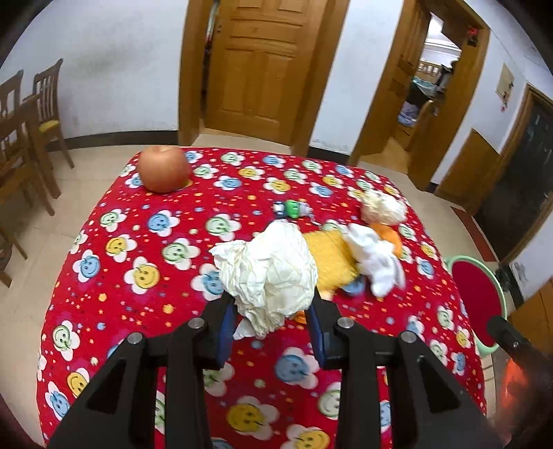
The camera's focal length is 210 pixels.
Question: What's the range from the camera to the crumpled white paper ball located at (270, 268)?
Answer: 4 in.

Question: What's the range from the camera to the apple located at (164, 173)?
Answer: 9 in.

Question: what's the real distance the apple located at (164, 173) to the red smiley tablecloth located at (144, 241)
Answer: 4 in.

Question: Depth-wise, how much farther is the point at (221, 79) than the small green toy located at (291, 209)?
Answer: 43 in.

